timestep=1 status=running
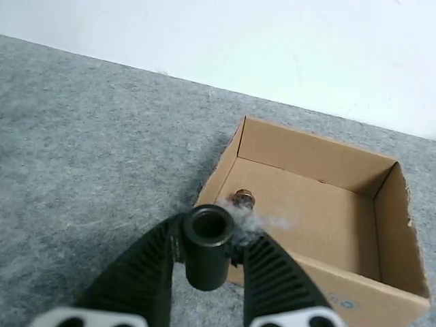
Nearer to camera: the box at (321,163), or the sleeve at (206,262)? The sleeve
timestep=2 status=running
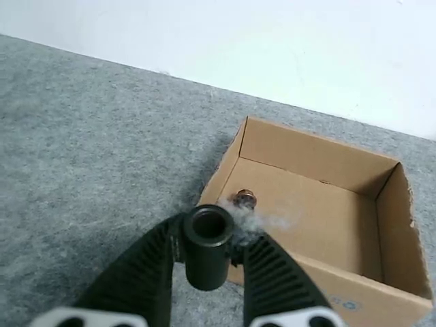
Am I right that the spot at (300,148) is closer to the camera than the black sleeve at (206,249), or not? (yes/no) No
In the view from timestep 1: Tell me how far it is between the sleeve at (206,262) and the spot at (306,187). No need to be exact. 23 cm
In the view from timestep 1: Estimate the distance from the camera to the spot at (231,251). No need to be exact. 11 cm
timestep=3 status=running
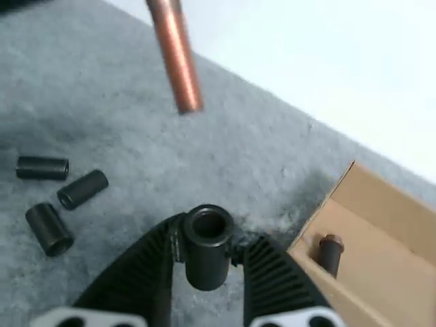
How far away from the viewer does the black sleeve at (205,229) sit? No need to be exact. 12 cm
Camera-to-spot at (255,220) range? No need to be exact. 28 cm
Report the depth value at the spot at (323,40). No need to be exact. 42 cm
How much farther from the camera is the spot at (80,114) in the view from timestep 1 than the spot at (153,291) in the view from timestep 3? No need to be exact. 28 cm
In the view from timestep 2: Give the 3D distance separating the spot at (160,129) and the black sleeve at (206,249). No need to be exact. 27 cm
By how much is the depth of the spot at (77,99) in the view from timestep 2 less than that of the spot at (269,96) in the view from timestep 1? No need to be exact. 8 cm
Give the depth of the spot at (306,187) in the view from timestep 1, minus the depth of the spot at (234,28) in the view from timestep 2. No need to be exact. -10 cm
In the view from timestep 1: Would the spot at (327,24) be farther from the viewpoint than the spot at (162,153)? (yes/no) Yes
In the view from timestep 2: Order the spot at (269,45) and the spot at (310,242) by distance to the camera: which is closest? The spot at (310,242)
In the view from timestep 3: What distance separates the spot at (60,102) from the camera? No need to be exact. 32 cm
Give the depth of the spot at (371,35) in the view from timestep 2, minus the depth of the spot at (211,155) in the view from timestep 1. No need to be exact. 5 cm
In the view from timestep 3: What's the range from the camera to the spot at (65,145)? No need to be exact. 28 cm
